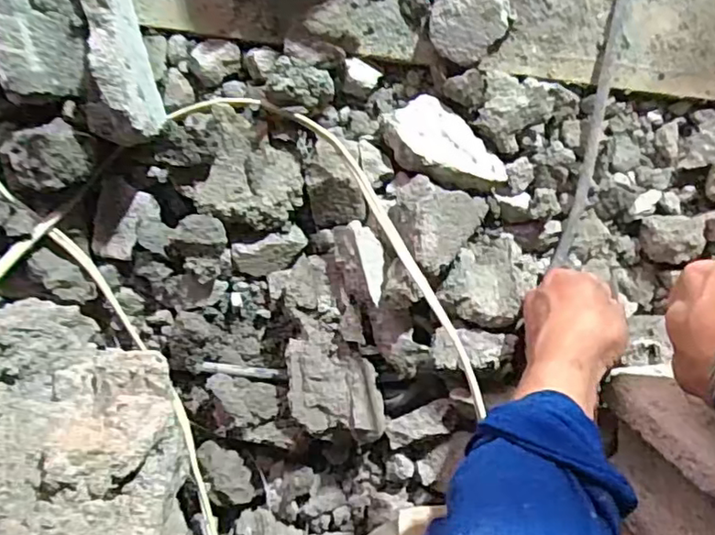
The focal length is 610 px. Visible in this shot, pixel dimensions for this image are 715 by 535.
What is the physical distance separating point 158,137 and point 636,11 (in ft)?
1.28

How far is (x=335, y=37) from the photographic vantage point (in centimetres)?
48.6

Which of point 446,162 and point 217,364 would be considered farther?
point 217,364

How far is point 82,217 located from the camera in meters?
0.49

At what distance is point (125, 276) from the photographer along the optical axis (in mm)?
509

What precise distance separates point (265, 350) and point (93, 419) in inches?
5.92

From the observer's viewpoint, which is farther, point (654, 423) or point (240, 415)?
point (240, 415)

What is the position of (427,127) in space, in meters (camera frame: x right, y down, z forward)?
(0.055, -0.109, 0.479)

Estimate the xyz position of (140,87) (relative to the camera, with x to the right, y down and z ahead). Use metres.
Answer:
(-0.156, -0.130, 0.443)

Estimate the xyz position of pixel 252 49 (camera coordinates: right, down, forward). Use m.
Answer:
(-0.083, -0.173, 0.488)

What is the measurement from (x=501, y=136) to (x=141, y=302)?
32.3 centimetres

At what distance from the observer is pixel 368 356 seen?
0.49m

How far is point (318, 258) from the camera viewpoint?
50.5 centimetres

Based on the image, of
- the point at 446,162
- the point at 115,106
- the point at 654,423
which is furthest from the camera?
the point at 446,162

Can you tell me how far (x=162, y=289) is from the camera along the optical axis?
505mm

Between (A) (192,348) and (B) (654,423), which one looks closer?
(B) (654,423)

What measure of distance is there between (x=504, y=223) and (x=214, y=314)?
0.841 ft

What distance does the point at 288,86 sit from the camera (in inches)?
18.07

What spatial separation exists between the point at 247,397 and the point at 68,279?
173 millimetres

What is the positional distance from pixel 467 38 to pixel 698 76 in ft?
0.65

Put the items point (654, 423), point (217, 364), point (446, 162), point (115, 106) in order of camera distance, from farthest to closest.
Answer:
point (217, 364) → point (446, 162) → point (115, 106) → point (654, 423)

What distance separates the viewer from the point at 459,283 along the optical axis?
0.47 meters

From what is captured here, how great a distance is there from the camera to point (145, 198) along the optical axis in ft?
1.63
